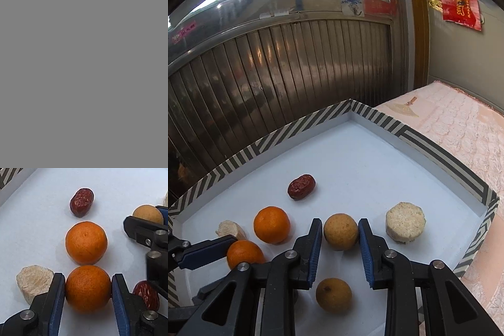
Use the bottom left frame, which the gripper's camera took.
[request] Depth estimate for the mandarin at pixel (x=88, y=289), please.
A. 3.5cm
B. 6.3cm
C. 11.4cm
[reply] C.
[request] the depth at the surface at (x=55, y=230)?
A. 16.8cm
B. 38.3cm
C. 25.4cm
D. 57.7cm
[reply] A.
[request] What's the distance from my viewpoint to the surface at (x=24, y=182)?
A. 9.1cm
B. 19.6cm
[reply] B.
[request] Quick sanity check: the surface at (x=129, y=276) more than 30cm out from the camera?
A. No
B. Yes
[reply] A.
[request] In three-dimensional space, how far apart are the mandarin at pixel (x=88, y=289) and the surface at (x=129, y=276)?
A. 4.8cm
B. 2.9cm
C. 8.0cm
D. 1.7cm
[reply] A.
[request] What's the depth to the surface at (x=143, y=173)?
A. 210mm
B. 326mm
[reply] A.
